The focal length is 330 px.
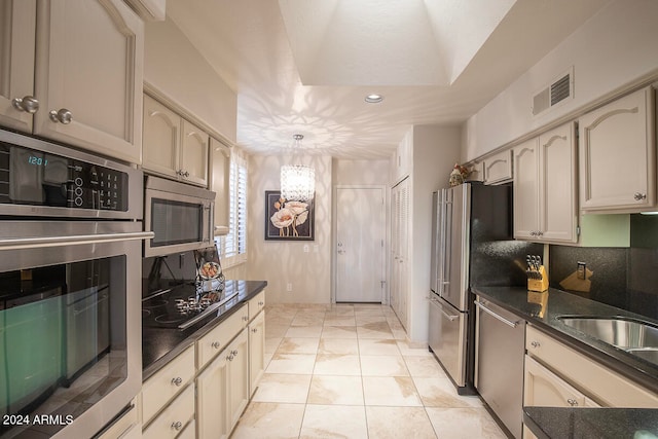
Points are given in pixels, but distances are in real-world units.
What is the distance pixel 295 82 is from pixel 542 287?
2464 millimetres

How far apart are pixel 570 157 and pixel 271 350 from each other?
3.17 metres

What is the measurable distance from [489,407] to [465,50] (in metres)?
2.55

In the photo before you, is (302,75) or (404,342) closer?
(302,75)

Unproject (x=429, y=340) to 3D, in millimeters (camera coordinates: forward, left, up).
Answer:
(3543, -1092, -1322)

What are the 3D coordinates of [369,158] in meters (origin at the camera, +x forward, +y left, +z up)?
(5.44, -0.68, 1.01)

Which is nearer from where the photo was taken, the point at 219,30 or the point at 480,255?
the point at 219,30

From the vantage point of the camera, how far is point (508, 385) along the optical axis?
83.7 inches

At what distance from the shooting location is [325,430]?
2209 mm

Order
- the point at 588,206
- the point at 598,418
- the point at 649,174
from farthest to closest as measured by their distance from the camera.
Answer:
the point at 588,206 → the point at 649,174 → the point at 598,418

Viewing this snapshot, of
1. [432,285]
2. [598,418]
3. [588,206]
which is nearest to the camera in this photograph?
[598,418]

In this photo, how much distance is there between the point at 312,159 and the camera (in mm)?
5348

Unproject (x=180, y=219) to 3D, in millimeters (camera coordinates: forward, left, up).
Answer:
(1847, 844, 0)

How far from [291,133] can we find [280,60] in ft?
5.74

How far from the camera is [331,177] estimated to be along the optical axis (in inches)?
212

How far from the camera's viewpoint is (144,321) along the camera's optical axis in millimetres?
1616

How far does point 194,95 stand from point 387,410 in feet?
8.51

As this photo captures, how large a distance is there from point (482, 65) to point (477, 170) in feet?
4.09

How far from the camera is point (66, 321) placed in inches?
29.1

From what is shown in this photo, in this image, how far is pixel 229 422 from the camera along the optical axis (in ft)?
6.46

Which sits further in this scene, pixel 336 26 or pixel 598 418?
pixel 336 26

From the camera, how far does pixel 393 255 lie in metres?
5.07

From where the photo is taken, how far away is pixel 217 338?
1.75 metres
